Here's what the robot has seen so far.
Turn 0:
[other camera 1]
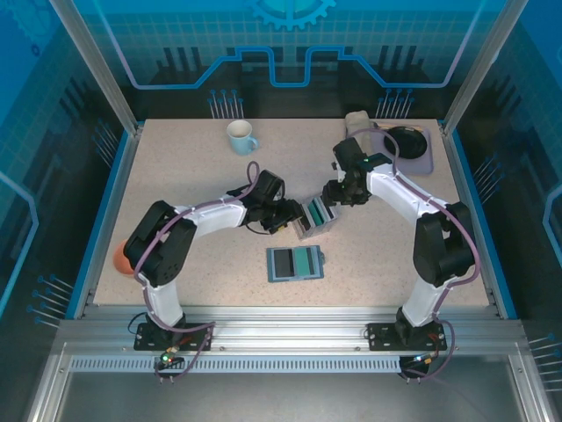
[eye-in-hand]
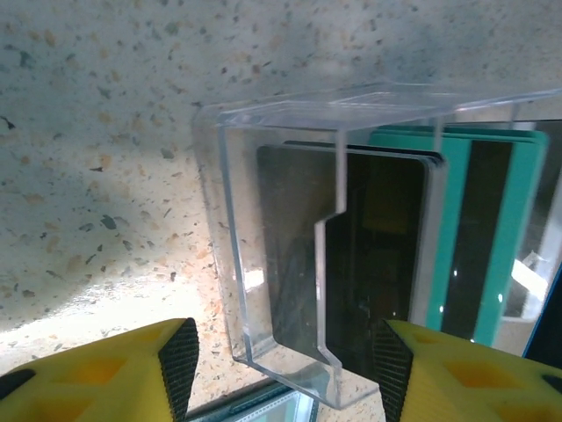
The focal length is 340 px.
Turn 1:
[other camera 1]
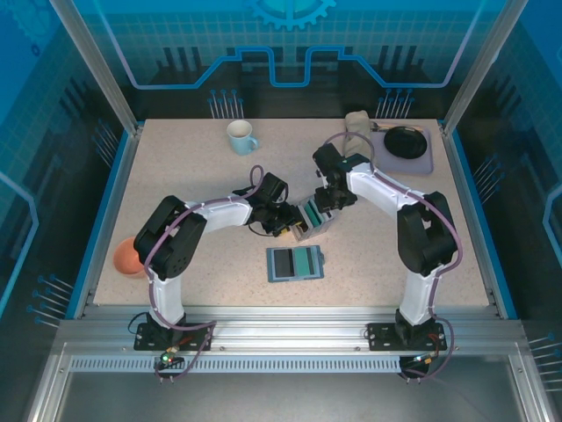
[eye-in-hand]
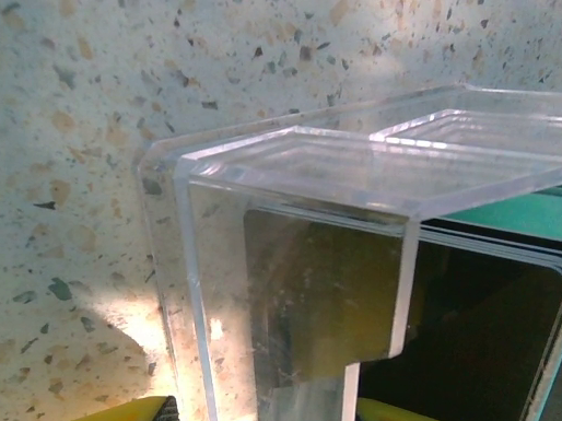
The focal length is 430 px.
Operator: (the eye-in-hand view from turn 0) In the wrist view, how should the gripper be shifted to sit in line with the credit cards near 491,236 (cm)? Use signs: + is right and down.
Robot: [7.2, -1.1]
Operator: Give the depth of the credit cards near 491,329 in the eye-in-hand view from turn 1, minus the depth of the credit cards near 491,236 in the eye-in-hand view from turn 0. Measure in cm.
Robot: -4.4
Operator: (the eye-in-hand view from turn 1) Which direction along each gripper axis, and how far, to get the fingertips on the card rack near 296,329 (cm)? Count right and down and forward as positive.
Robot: [0.6, -3.1, -1.0]
